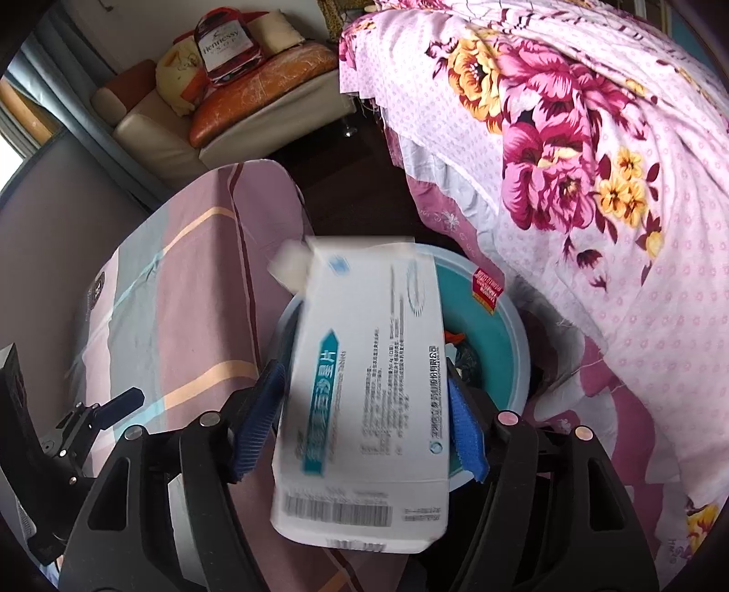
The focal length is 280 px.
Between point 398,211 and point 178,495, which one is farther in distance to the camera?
point 398,211

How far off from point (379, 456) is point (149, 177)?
1.206 meters

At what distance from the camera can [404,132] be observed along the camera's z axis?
1.222 ft

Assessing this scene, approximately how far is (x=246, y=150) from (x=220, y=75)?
17.37 inches

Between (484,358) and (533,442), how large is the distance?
28.1 centimetres

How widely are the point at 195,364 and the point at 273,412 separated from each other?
6.98 inches

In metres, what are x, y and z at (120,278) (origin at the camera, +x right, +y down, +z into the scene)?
(-0.415, -0.027, 0.353)

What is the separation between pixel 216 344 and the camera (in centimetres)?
22.2

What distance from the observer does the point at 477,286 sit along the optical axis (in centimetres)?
24.0

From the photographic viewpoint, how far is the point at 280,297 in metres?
0.359

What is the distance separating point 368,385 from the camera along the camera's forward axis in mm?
98

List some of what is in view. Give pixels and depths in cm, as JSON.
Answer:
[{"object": "white medicine box", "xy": [365, 392], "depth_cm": 9.7}, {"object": "teal bin", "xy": [520, 346], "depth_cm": 19.6}]

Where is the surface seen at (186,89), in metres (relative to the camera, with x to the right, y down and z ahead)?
(-0.796, -0.939, 0.836)

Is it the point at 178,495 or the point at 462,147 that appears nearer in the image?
the point at 178,495

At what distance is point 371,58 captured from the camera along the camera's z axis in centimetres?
35.3

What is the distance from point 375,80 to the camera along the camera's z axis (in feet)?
1.272

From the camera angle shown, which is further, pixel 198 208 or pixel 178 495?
pixel 198 208

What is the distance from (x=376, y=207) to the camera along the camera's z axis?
3.069 ft
